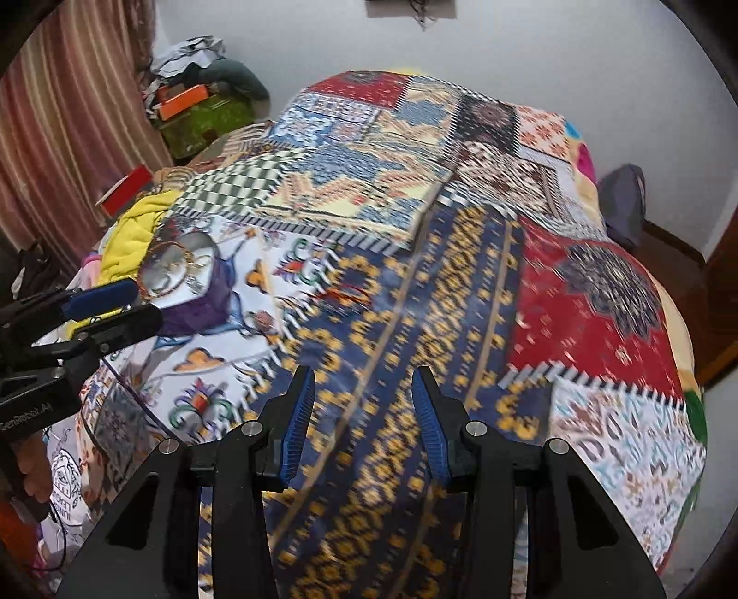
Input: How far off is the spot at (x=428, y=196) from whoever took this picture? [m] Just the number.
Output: 0.251
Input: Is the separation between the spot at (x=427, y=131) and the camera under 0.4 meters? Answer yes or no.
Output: No
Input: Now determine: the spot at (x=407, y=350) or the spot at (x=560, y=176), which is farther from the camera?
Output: spot at (x=560, y=176)
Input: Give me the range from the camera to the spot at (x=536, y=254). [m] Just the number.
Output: 0.198
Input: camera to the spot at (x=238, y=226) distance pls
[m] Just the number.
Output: 0.273
